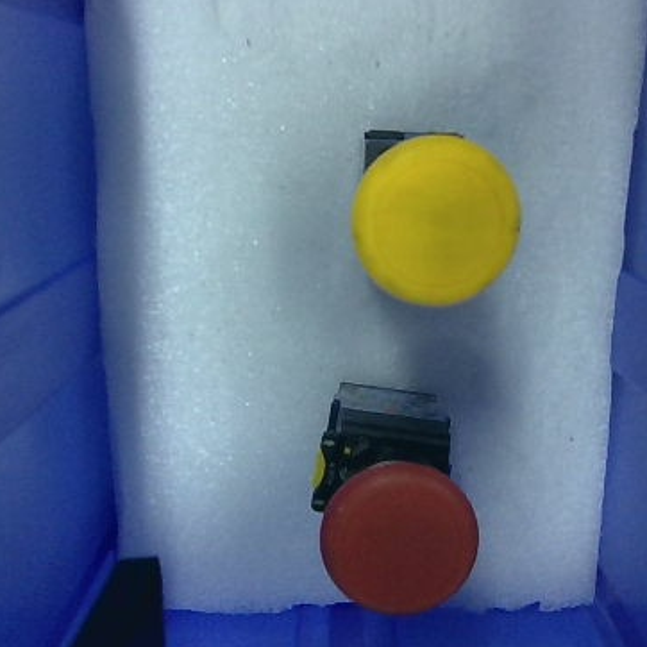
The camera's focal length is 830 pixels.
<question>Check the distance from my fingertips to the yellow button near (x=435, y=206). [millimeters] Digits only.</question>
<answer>74</answer>
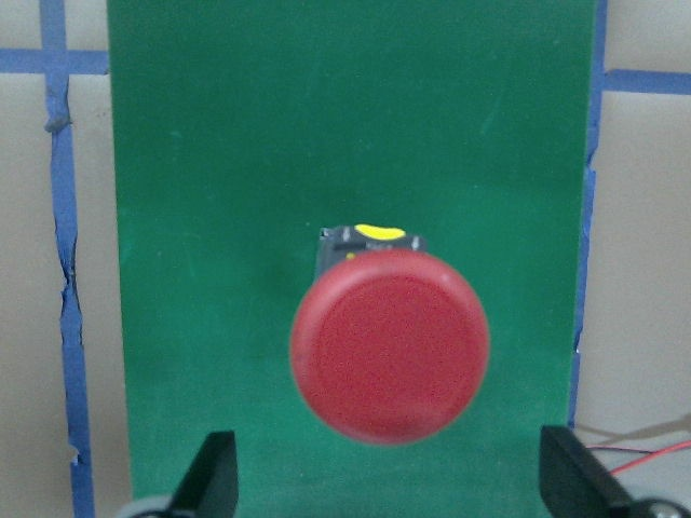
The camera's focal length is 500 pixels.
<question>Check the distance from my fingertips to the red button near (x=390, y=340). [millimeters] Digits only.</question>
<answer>41</answer>
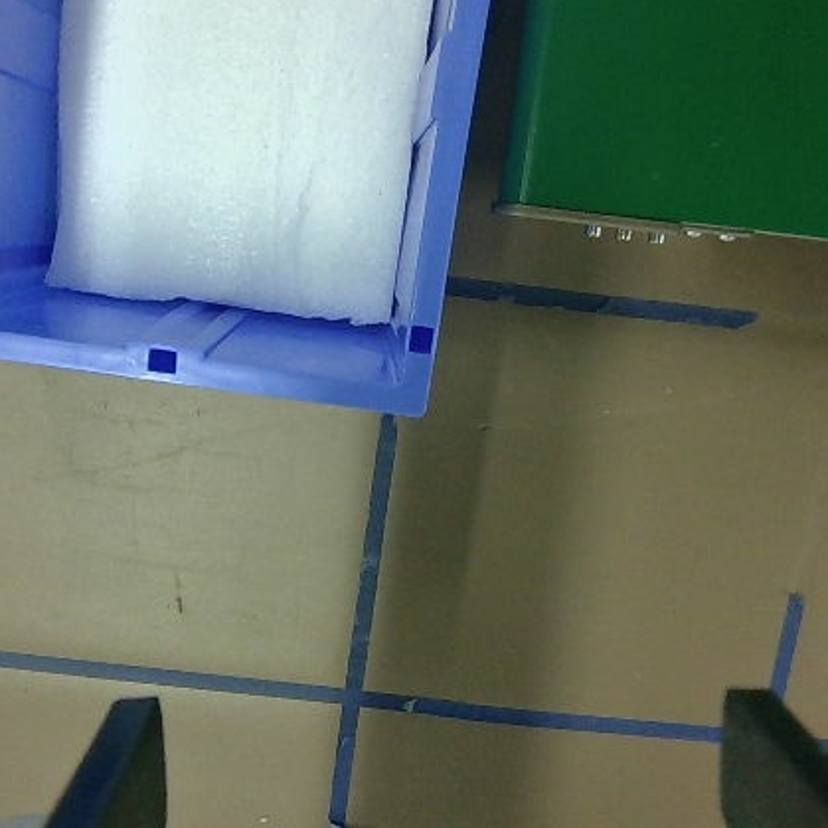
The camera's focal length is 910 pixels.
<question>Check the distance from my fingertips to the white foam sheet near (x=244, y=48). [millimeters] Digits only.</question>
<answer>343</answer>
